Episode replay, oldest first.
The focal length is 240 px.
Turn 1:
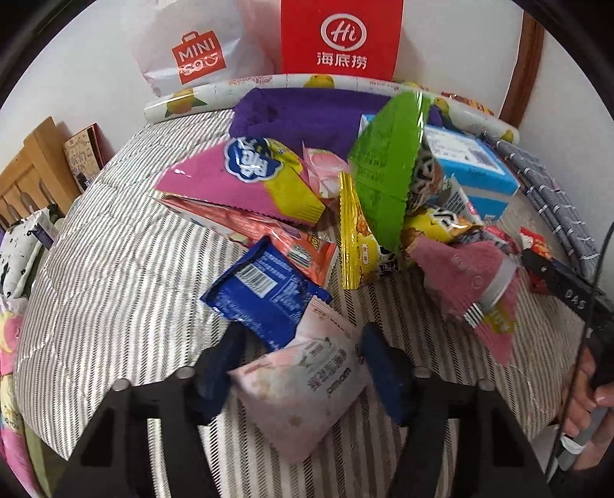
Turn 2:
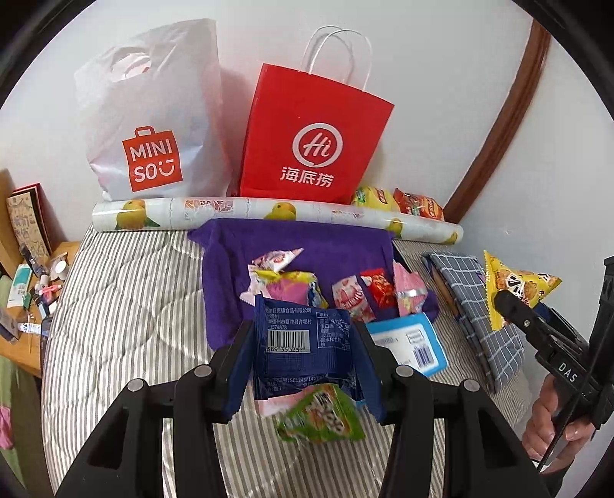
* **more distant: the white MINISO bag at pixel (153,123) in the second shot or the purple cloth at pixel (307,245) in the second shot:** The purple cloth
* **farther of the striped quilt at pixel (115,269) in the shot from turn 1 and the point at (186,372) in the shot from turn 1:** The striped quilt at pixel (115,269) in the shot from turn 1
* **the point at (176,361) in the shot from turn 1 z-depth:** 11.3 cm
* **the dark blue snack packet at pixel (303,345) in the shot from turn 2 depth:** 11.1 cm
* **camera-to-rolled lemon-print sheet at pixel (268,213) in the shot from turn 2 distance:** 36.9 cm
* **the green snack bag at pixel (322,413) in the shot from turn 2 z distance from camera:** 18.1 cm
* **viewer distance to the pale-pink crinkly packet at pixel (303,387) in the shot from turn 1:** 9.0 cm
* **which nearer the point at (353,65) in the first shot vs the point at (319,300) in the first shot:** The point at (319,300) in the first shot
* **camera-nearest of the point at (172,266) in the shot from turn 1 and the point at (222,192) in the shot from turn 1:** The point at (222,192) in the shot from turn 1
